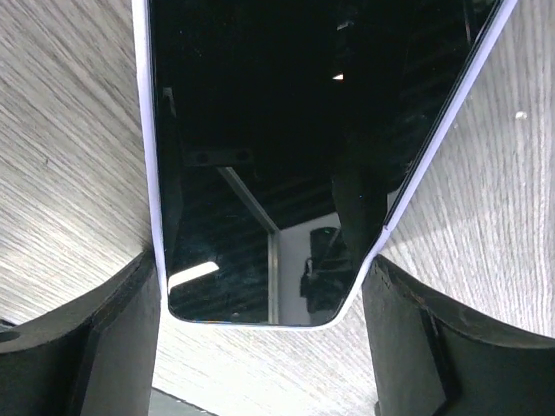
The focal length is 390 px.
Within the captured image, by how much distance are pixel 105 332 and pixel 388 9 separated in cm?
9.3

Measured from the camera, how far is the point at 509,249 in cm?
16.2

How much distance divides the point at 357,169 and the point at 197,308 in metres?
0.084

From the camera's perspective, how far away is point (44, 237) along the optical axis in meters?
0.135

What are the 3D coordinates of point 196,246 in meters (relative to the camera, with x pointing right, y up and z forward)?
(-0.026, -0.013, 0.128)

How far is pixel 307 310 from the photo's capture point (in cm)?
15.9

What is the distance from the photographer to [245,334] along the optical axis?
0.197 m

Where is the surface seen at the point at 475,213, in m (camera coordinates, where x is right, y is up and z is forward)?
(0.072, -0.002, 0.144)

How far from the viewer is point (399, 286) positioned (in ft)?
0.350

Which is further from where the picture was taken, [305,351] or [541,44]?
[305,351]

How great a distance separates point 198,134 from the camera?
3.92 inches

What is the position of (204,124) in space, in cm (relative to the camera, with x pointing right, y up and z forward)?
(-1.8, 2.1, 9.8)

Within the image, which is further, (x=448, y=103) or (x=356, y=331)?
(x=356, y=331)

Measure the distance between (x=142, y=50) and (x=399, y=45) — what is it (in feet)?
0.186

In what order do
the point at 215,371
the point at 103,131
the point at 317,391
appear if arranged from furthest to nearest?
the point at 317,391 → the point at 215,371 → the point at 103,131

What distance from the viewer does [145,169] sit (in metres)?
0.117

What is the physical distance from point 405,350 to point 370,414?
0.254 metres

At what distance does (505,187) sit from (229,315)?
0.112 m

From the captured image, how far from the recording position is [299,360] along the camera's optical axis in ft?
0.740

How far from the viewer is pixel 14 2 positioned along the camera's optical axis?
0.083 m

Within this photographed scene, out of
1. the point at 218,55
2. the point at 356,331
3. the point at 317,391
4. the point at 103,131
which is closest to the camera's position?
the point at 218,55

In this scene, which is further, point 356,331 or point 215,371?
point 215,371

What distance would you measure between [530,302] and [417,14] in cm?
17.5
